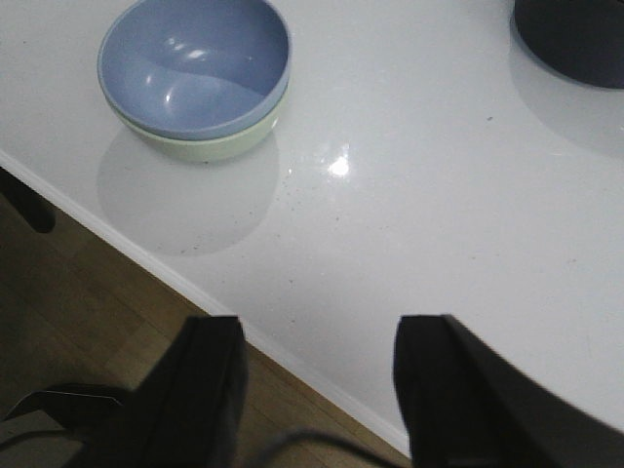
Query: Say the depth of the spot at pixel (552, 199).
Result: 38.4 cm.
Query: If you stretched a string from the spot at pixel (31, 361) straight to the spot at pixel (552, 199), how long would it be?
Result: 116.0 cm.
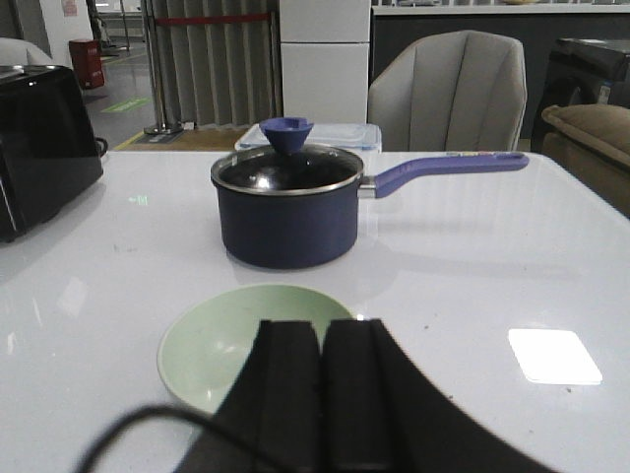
Query: Say the depth of the spot at pixel (17, 100).
Result: 56.5 cm.
Query: If you stretched a string from the spot at pixel (499, 180) straight to the spot at pixel (17, 100), how long would it be?
Result: 68.0 cm.
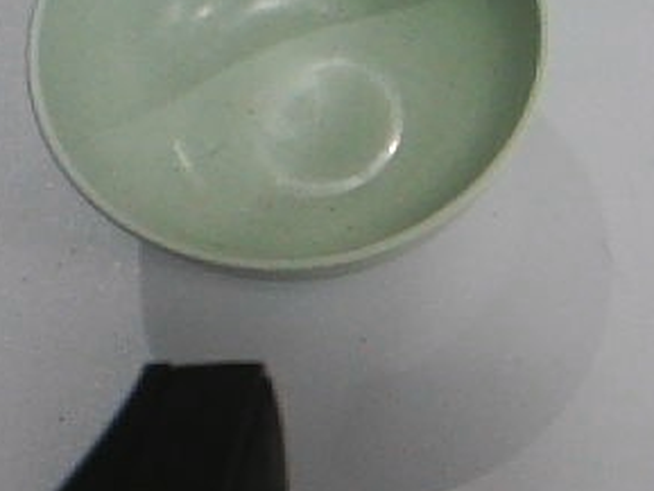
Query: Say the depth of the spot at pixel (376, 59).
Result: 35.5 cm.
Query: If you stretched a string from the spot at pixel (535, 320) straight to the spot at pixel (376, 59), how long would it be?
Result: 9.9 cm.
